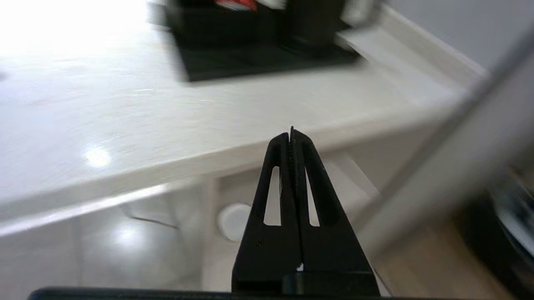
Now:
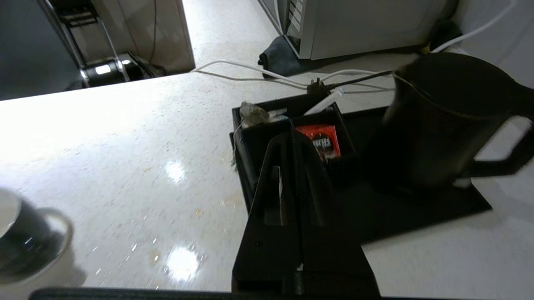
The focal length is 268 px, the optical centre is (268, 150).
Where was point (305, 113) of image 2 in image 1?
out of view
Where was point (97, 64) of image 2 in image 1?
out of view
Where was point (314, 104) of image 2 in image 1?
out of view
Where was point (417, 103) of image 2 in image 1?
out of view
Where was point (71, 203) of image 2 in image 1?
out of view
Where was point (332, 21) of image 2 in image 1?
out of view
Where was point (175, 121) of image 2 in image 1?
out of view
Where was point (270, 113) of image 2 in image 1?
out of view
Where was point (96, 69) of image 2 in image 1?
out of view
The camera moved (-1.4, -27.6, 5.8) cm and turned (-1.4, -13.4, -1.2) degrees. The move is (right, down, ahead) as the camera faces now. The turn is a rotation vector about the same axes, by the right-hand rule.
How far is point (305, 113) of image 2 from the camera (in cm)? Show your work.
In image 1: out of view, so can't triangulate
Depth ≈ 42.6 cm
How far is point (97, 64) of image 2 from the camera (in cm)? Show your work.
In image 1: out of view, so can't triangulate
Depth ≈ 120.4 cm
